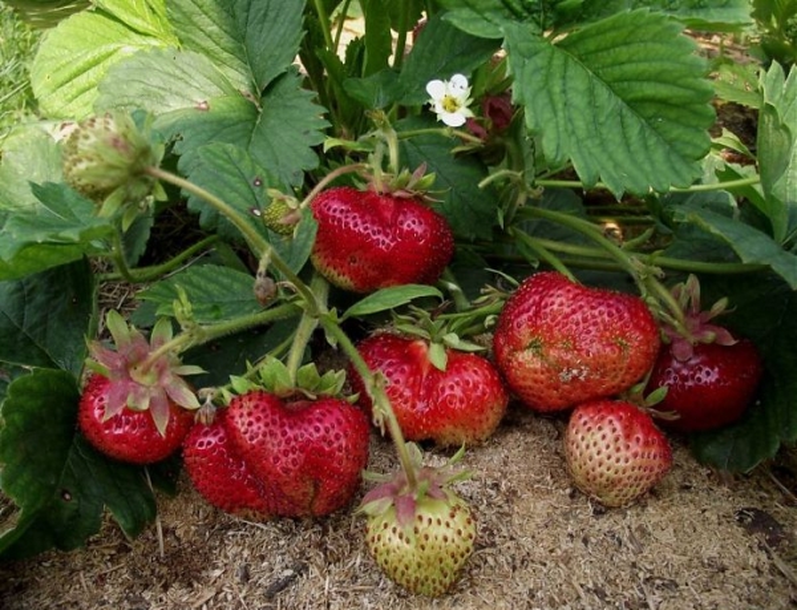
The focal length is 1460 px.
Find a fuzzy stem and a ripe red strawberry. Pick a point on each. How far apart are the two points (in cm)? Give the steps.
Fuzzy stem: at (373, 394), depth ≈ 38.0 cm
Ripe red strawberry: at (573, 342), depth ≈ 41.0 cm
Offset in the image plane ≈ 5.7 cm
Depth offset = 41.0 - 38.0 = 3.0 cm
Straight-line distance = √(offset in the image plane² + depth offset²) = √(5.7² + 3.0²) = 6.4 cm
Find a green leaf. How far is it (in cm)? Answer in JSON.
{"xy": [618, 101], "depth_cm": 41.5}
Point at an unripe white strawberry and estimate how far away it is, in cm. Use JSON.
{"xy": [420, 526], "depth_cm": 37.2}
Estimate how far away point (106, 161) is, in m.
0.332
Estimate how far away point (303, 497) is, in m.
0.391
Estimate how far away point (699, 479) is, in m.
0.429
